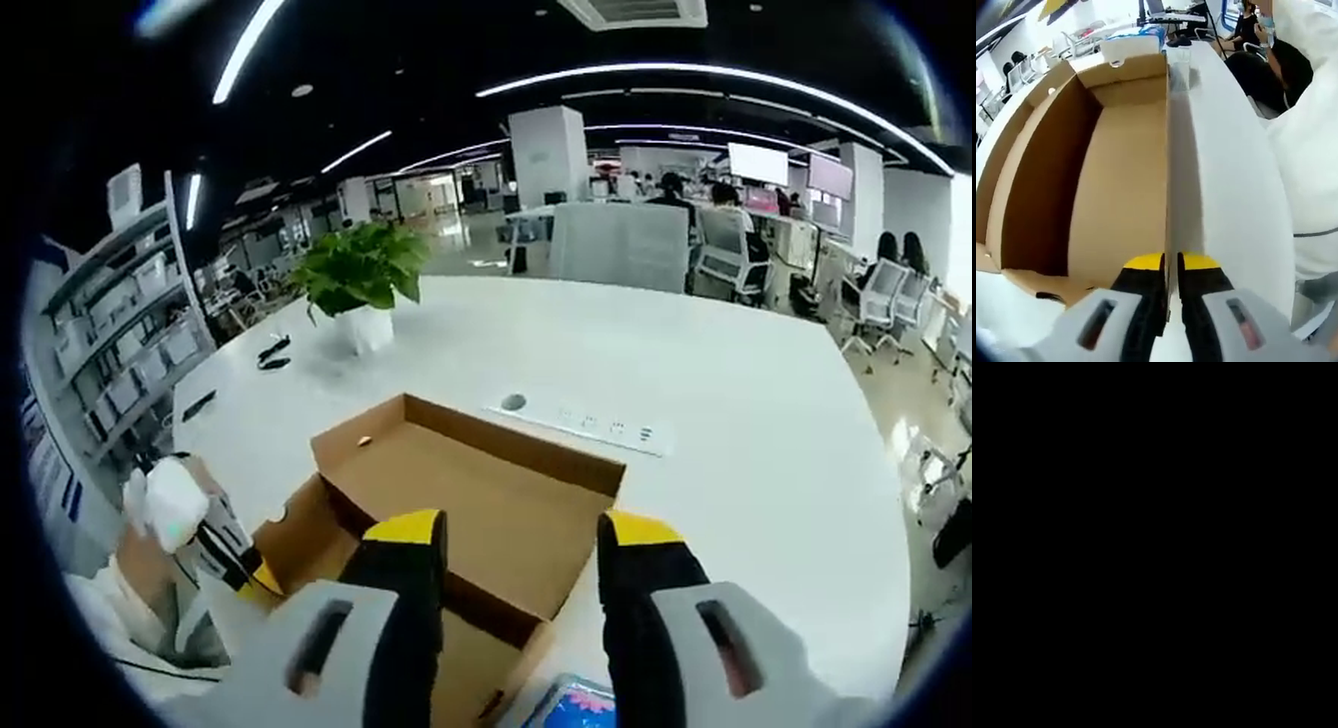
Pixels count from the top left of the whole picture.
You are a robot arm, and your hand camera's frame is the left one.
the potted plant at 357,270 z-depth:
0.620 metres
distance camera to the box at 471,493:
0.303 metres
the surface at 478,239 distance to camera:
5.189 metres
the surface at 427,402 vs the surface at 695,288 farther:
The surface at 695,288
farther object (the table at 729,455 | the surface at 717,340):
The surface at 717,340
